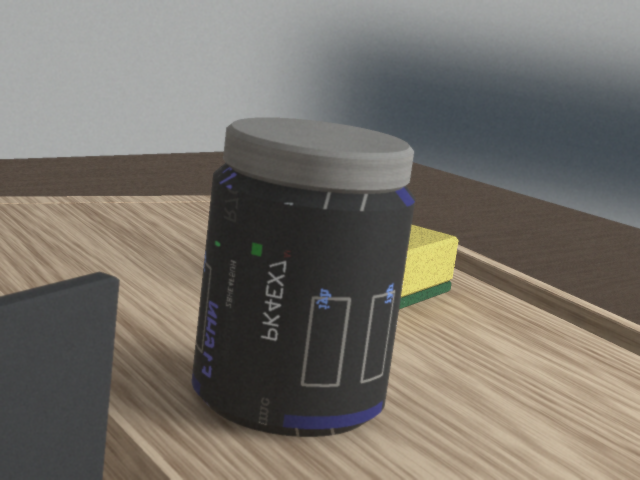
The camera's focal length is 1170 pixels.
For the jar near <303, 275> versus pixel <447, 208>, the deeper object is pixel <447, 208>.
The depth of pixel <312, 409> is 43.0 cm.
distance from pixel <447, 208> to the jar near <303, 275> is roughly 518.1 cm
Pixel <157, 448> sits 41.3 cm from the camera.
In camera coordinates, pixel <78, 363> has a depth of 33.4 cm.
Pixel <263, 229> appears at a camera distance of 41.6 cm.
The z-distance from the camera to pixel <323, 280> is 41.7 cm.
